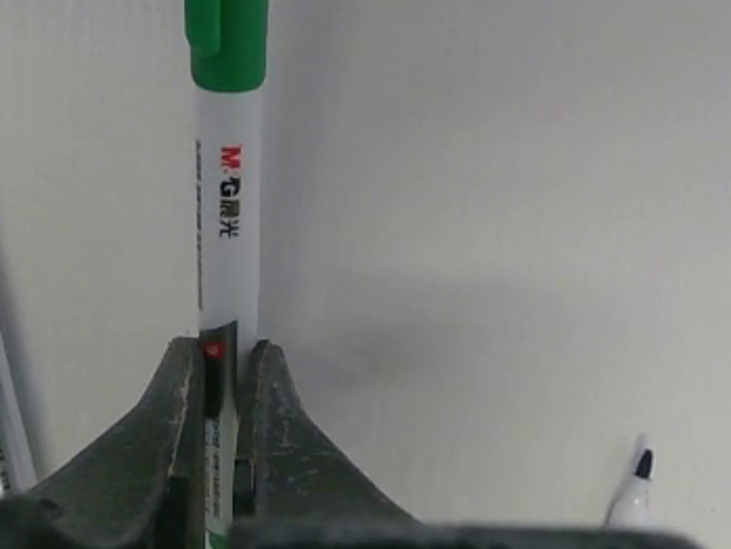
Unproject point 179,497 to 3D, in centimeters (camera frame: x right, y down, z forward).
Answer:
(-1.9, 2.3, 8.2)

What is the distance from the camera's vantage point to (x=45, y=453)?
15.8 cm

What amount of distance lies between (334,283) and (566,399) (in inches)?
2.58

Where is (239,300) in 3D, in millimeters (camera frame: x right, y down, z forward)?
(-20, 4, 132)

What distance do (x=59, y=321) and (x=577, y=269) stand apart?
4.55 inches

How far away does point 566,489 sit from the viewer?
204mm

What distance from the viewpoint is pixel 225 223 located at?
0.124m

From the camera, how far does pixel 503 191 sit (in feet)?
0.608

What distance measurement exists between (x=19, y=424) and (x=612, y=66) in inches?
5.82

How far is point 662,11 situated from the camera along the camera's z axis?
19.3 cm

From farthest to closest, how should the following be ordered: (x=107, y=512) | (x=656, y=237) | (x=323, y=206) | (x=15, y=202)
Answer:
(x=656, y=237) > (x=323, y=206) > (x=15, y=202) > (x=107, y=512)

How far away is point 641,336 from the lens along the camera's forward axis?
0.205 meters

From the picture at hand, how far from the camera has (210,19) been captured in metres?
0.104

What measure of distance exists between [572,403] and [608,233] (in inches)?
1.60

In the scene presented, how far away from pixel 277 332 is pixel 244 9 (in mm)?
81

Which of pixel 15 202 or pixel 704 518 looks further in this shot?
pixel 704 518

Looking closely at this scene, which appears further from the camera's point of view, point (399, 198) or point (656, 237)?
point (656, 237)

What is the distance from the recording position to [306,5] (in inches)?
6.41

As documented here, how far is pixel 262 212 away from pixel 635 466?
114 millimetres

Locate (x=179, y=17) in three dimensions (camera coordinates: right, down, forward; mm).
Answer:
(-36, -49, 154)

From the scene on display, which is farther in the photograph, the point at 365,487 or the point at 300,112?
the point at 300,112

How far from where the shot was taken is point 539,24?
18.2cm

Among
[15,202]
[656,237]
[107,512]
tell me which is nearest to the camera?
[107,512]
